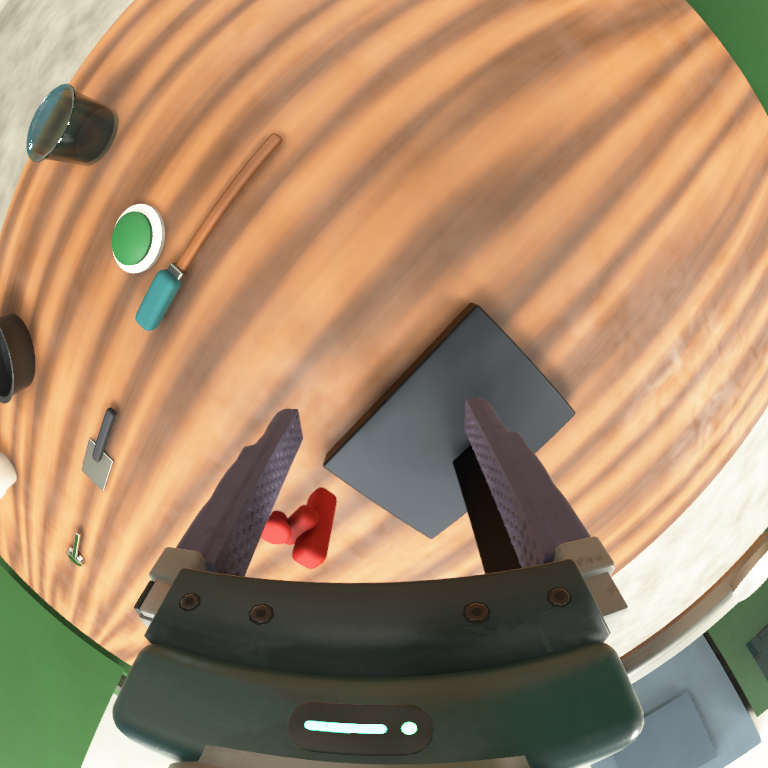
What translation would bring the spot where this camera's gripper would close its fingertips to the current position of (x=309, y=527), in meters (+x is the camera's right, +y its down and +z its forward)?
(-0.034, 0.049, -0.019)

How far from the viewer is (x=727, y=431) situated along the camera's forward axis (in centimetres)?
25.0

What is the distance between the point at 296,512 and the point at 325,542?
20 millimetres

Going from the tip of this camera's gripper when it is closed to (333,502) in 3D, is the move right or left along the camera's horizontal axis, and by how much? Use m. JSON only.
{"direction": "left", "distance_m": 0.026}

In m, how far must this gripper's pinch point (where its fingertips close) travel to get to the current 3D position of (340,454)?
0.077

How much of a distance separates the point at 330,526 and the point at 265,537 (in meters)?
0.034

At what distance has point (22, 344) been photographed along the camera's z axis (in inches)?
8.13

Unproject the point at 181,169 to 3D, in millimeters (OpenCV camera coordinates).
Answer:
(-141, -149, 181)

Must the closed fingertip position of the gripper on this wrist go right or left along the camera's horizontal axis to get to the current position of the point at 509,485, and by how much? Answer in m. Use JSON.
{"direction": "right", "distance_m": 0.039}

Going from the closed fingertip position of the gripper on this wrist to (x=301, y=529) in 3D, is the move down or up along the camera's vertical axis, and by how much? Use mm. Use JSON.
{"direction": "down", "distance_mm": 50}

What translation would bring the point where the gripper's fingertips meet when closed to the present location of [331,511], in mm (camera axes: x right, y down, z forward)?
(-26, 49, 3)

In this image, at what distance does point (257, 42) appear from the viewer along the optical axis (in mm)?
148

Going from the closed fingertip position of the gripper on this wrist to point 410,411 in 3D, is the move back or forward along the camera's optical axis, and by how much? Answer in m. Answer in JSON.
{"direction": "forward", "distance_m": 0.053}

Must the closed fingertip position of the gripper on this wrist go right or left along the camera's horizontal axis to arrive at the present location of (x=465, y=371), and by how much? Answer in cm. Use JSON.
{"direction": "right", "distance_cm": 5.1}

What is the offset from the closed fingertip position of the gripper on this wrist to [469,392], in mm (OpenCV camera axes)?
(55, -12, 49)

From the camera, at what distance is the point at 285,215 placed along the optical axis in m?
0.196

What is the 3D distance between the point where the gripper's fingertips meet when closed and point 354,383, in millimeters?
71

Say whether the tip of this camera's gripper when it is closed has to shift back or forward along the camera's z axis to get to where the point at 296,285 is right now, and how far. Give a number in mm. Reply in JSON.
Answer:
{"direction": "forward", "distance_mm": 44}

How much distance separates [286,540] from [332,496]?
4.5cm

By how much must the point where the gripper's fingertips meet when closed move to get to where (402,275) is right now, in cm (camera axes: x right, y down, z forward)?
(1.2, -8.5, 4.2)
